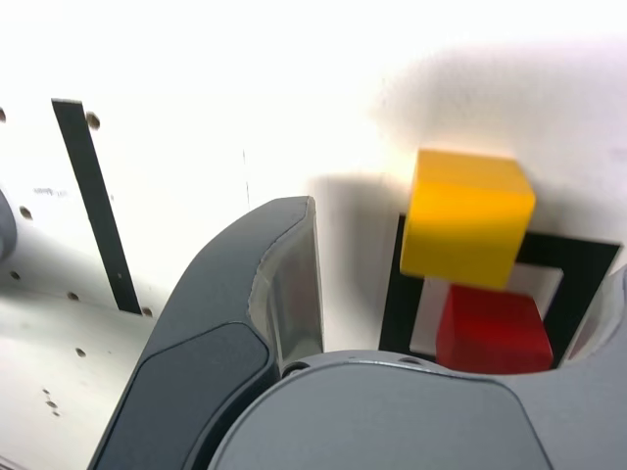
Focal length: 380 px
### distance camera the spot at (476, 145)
I'd estimate 16 cm.

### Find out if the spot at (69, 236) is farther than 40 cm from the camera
no

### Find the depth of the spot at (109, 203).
About 23 cm.

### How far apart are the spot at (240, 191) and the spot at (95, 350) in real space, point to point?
Around 22 cm.

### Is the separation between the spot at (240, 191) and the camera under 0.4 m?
yes

